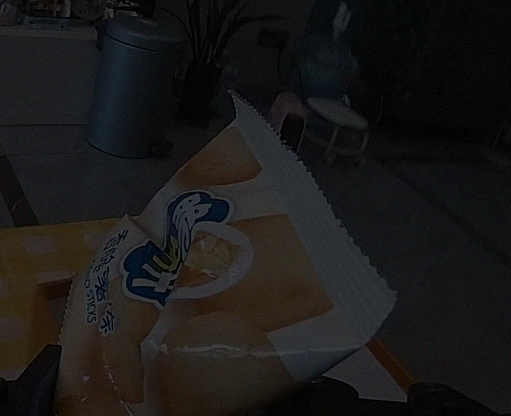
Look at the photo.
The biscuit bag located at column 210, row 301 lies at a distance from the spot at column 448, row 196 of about 2.36 m.
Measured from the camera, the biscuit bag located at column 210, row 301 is 0.09 m away.
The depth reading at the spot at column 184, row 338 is 0.09 m.
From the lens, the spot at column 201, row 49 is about 1.94 m away.
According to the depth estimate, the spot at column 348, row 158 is 2.24 m from the camera.
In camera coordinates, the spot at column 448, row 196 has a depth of 2.29 m.
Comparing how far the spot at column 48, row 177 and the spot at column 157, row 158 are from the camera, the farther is the spot at column 157, row 158.
